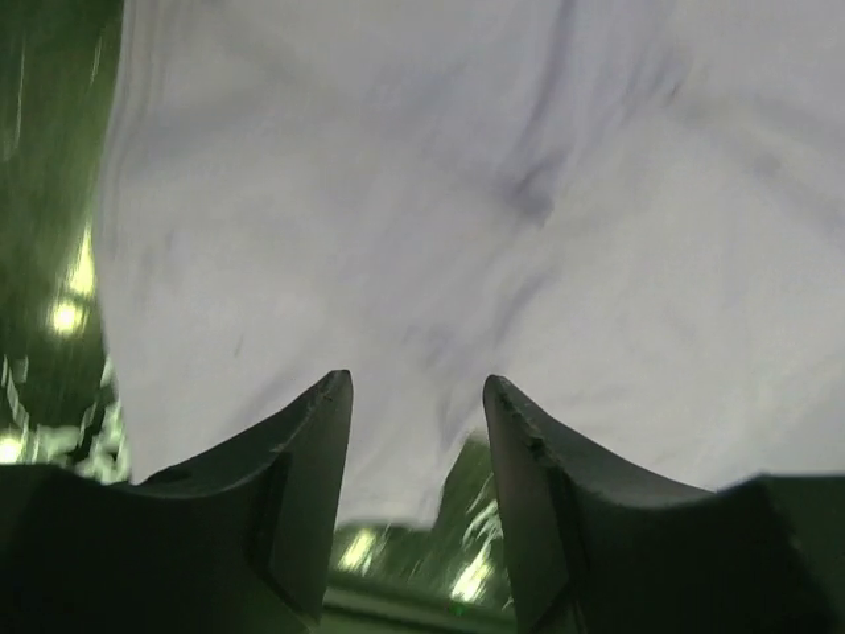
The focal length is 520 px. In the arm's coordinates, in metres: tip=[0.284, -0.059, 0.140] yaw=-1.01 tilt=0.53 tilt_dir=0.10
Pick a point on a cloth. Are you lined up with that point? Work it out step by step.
Cloth: at (424, 197)
Spot straight below the gripper: (358, 265)
Gap right in the image ≈ 0.033 m
Gap up in the image ≈ 0.034 m
Image right, in the arm's axes = (cos(yaw), sin(yaw)) = (cos(-1.01), sin(-1.01)) = (0.532, -0.847)
Image up, in the arm's axes = (-sin(yaw), cos(yaw)) = (0.847, 0.532)
Move = gap right * image right + gap up * image up = 0.033 * (0.532, -0.847) + 0.034 * (0.847, 0.532) = (0.046, -0.010) m
Goal = tip + move = (0.284, -0.059) + (0.046, -0.010) = (0.330, -0.069) m
Length of the move = sqrt(0.046^2 + (-0.010)^2) = 0.047 m
Lined up (within 0.02 m)? 0.047 >= 0.02, so no
